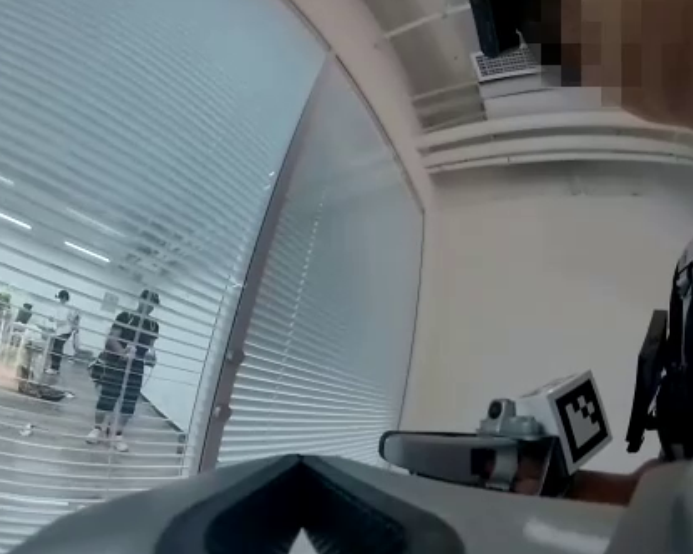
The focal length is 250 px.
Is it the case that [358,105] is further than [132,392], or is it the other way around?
[358,105]

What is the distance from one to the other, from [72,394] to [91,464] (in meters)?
0.118

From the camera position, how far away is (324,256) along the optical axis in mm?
746

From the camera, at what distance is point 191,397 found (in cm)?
35.9

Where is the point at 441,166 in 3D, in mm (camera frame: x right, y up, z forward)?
(707, 825, 1845)

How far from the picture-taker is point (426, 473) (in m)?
0.145

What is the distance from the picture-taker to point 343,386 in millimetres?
771

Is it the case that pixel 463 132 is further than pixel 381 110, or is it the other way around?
pixel 463 132

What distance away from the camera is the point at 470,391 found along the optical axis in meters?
1.193

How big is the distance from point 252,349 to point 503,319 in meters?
1.357

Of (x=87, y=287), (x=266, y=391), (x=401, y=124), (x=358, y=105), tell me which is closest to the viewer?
(x=87, y=287)

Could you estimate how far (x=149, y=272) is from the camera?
0.336m

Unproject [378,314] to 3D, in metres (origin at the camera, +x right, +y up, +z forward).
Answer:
(0.130, -0.149, 1.017)

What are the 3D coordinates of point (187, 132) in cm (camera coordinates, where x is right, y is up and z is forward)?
(-29.0, 29.7, 41.3)

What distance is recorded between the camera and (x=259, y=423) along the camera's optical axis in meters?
0.474

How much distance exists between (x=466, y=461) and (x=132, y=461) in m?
0.468

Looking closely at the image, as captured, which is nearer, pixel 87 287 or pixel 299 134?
pixel 87 287

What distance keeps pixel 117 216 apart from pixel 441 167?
78.89 inches

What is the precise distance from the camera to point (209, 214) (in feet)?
1.460

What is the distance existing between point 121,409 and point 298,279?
0.479m

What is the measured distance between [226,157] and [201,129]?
0.256 ft

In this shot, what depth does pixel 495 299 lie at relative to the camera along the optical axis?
138.9 cm

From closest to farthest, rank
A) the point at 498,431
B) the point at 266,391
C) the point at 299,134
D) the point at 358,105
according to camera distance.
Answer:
the point at 498,431 → the point at 266,391 → the point at 299,134 → the point at 358,105
